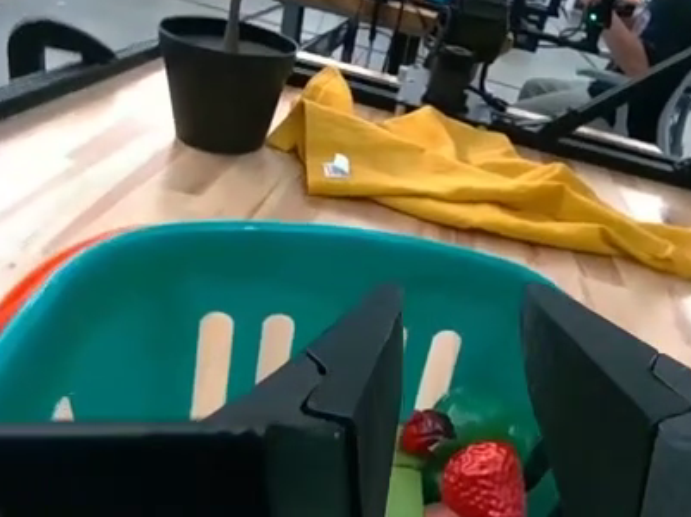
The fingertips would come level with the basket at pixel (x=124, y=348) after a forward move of 9.4 cm.
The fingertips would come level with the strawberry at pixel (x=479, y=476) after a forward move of 6.2 cm.
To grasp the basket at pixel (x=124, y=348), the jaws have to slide left.
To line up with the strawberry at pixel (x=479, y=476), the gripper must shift right.
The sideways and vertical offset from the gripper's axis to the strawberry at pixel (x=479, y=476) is 1.1 cm right and 10.4 cm down.
